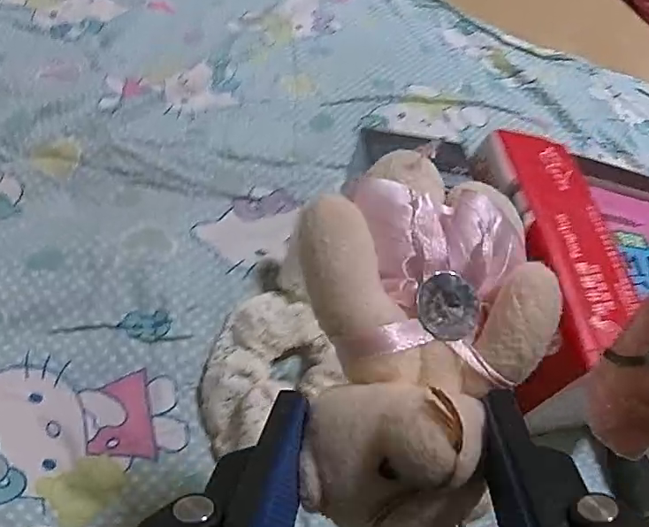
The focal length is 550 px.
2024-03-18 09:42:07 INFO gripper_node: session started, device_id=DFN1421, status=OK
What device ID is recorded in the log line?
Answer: The device ID recorded in the log line is DFN1421.
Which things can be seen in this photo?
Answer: There is a beige stuffed toy in a pink satin outfit, a fluffy cream-coloured ring, a red box, a pale blue cloth with cartoon cats, and the jaws of a gripper.
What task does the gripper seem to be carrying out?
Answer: It seems to be grasping a stuffed toy by its head to pick it up or put it down.
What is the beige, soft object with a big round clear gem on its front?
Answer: A stuffed toy animal
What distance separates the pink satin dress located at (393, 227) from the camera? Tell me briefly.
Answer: About 12.6 cm.
